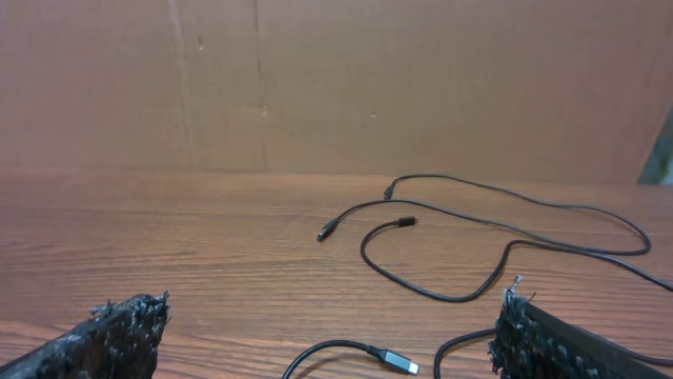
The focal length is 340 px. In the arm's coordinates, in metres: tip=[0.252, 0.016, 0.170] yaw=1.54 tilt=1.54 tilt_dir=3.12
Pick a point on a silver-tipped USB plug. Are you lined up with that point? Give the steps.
Silver-tipped USB plug: pixel (399, 362)
Going straight down, the gripper lands: below the image
Error right in the image: about 0.052 m
Error up in the image: about 0.115 m
Image right, in the arm's axes = (cos(yaw), sin(yaw)) = (cos(1.54), sin(1.54)) = (0.031, 1.000)
Image up, in the arm's axes = (-sin(yaw), cos(yaw)) = (-1.000, 0.031)
Move = error right * image right + error up * image up = 0.052 * (0.031, 1.000) + 0.115 * (-1.000, 0.031) = (-0.113, 0.056) m
Target = tip + move = (0.252, 0.016) + (-0.113, 0.056) = (0.139, 0.072) m
Distance to move = sqrt((-0.113)^2 + 0.056^2) = 0.126 m
Lined up (within 0.02 m)? 0.126 >= 0.02, so no
